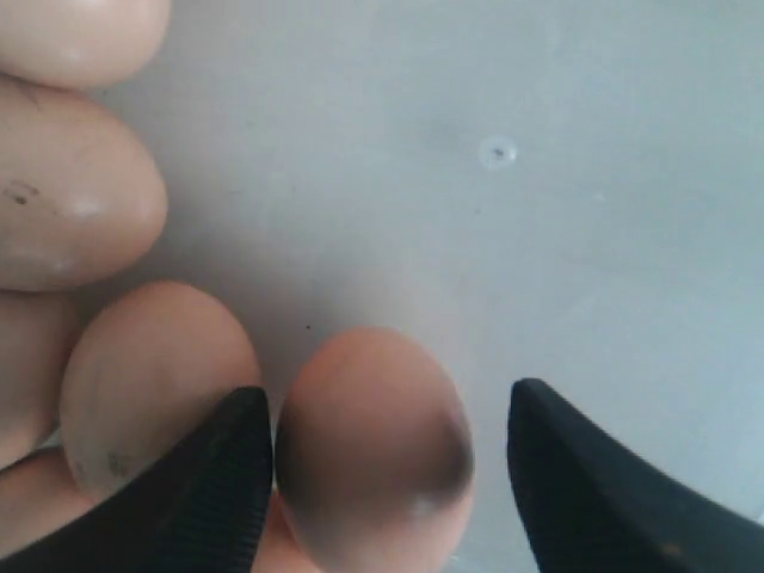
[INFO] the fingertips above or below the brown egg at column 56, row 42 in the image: below
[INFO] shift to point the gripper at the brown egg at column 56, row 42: left 5.7cm, then up 7.3cm
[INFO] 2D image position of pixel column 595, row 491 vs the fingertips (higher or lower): lower
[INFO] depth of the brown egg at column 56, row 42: 10.2cm
